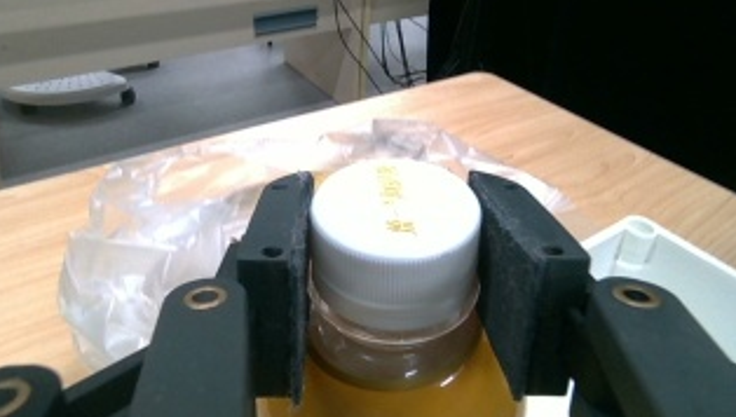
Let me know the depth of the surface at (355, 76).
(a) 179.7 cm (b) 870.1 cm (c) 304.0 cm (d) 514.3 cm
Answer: a
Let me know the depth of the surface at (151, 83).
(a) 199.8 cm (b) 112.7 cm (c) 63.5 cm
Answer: a
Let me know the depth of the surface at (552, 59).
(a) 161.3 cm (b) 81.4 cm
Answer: a
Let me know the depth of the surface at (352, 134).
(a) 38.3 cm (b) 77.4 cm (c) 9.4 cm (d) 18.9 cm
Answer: a
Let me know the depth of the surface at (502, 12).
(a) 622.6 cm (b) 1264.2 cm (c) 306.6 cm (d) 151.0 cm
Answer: d
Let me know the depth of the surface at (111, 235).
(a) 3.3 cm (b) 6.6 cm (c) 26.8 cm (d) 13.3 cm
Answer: c
